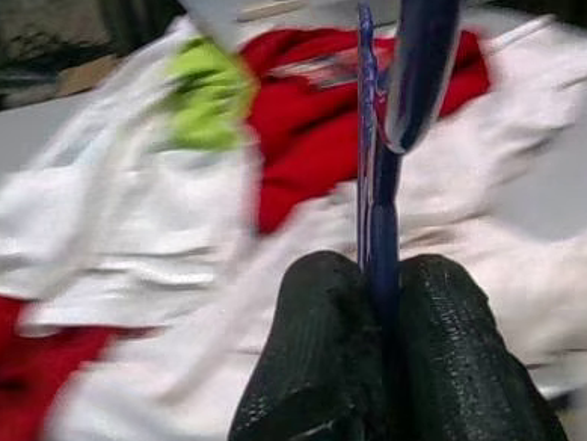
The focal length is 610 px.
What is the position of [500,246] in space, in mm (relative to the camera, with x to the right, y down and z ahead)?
(109, 14, 315)

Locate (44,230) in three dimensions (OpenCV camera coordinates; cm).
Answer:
(-14.3, 0.6, 36.1)

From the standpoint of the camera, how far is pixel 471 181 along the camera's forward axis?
1.257 ft

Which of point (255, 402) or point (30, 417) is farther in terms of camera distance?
point (30, 417)

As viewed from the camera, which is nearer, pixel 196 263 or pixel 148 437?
pixel 148 437

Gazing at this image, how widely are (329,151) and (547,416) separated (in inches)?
13.36

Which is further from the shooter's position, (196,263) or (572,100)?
(572,100)

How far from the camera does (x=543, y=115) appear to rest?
1.558 feet

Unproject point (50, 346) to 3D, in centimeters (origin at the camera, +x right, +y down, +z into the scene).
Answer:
(-12.1, 6.3, 31.2)

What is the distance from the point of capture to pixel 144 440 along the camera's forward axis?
26.0cm

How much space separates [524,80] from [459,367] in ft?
1.689

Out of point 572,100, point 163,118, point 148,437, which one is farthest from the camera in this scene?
point 572,100

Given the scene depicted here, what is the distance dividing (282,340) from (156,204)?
29.7 cm

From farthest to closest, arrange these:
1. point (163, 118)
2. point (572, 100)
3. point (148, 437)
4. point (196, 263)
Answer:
point (572, 100)
point (163, 118)
point (196, 263)
point (148, 437)

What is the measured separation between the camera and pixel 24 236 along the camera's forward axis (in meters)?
0.362

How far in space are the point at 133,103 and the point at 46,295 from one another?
13.9 centimetres

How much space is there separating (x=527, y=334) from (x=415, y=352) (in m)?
0.220

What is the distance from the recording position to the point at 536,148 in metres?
0.455

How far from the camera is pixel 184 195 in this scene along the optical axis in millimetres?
356

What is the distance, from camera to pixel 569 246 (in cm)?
29.5

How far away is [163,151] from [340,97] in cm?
13.0

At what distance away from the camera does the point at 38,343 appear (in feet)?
1.031

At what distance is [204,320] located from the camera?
0.309m
